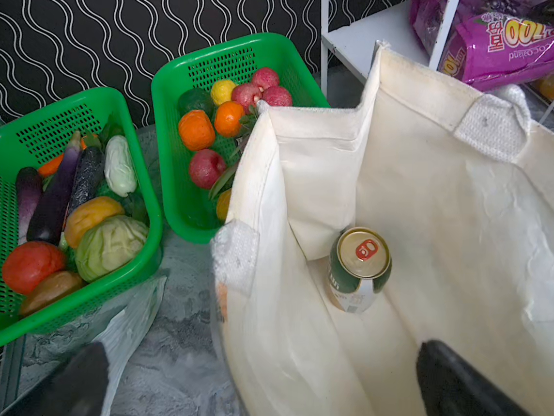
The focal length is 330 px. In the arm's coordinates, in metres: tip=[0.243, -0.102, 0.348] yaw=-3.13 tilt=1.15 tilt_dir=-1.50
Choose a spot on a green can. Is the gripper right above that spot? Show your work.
Green can: at (359, 268)
Spot straight below the gripper: (285, 403)
Error right in the picture ~ 0.072 m
Error up in the picture ~ 0.120 m
Picture right, in the arm's axes = (cos(yaw), sin(yaw)) = (cos(-3.13), sin(-3.13)) = (-1.000, -0.012)
Picture up, in the arm's axes = (-sin(yaw), cos(yaw)) = (0.012, -1.000)
Move = error right * picture right + error up * picture up = 0.072 * (-1.000, -0.012) + 0.120 * (0.012, -1.000) = (-0.071, -0.121) m
Target = tip + move = (0.243, -0.102) + (-0.071, -0.121) = (0.172, -0.223) m
Distance to move = sqrt((-0.071)**2 + (-0.121)**2) = 0.140 m
Lined up (within 0.02 m)? 0.140 >= 0.02, so no
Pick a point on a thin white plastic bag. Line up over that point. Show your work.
Thin white plastic bag: at (125, 336)
Spot straight below the gripper: (285, 403)
Error right in the picture ~ -0.216 m
Error up in the picture ~ 0.095 m
Picture right, in the arm's axes = (cos(yaw), sin(yaw)) = (cos(-3.13), sin(-3.13)) = (-1.000, -0.012)
Picture up, in the arm's axes = (-sin(yaw), cos(yaw)) = (0.012, -1.000)
Move = error right * picture right + error up * picture up = -0.216 * (-1.000, -0.012) + 0.095 * (0.012, -1.000) = (0.217, -0.092) m
Target = tip + move = (0.243, -0.102) + (0.217, -0.092) = (0.460, -0.194) m
Distance to move = sqrt(0.217**2 + (-0.092)**2) = 0.236 m
Lined up already (within 0.02 m)? 0.236 >= 0.02, so no
